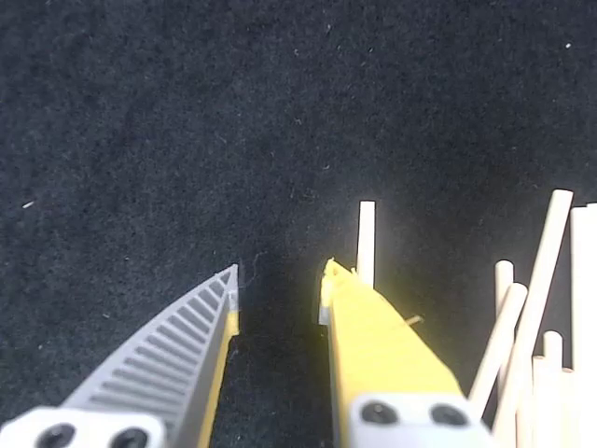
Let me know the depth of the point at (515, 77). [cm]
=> 14.2
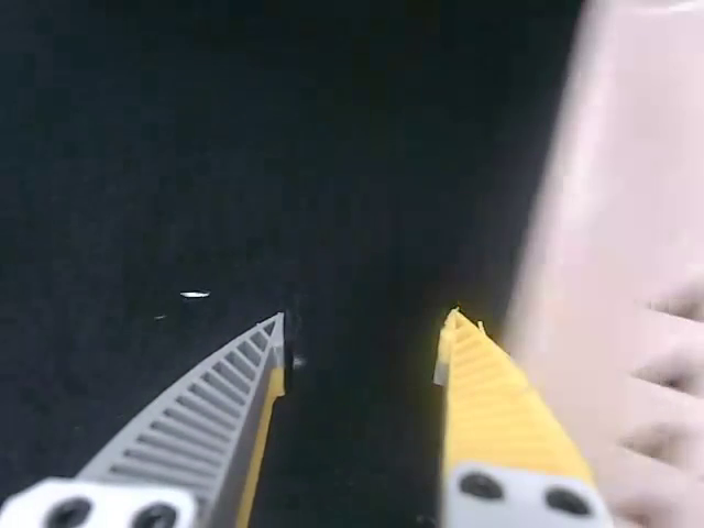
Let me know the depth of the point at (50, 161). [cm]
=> 16.2
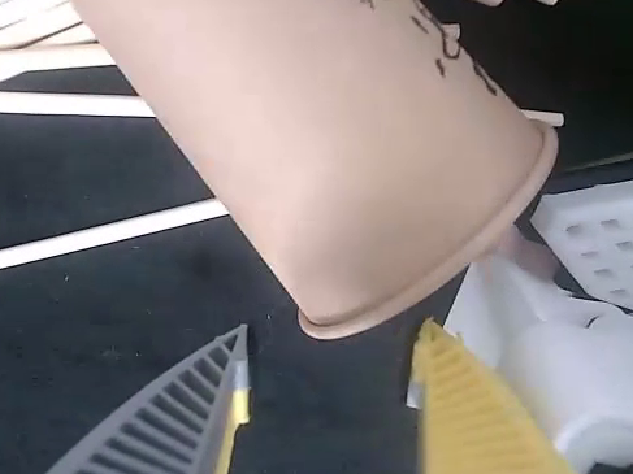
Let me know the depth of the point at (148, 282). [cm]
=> 20.3
